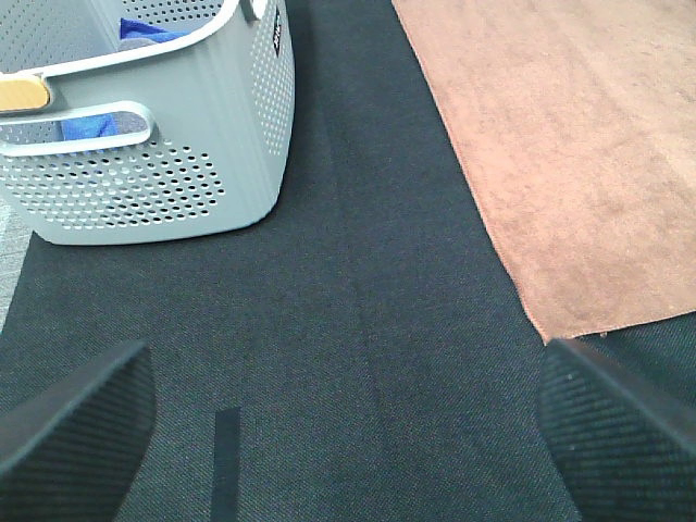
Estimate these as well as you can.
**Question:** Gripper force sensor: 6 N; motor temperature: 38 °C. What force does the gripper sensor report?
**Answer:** 6 N

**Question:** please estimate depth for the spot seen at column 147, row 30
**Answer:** Approximately 66.4 cm.

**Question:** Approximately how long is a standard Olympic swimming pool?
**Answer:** 50 metres

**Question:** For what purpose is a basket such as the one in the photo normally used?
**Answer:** It is normally used for holding and carrying items such as laundry.

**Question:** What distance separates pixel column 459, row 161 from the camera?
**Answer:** 49.6 cm.

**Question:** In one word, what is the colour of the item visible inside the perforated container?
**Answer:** Blue

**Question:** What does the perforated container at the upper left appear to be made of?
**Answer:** Moulded plastic

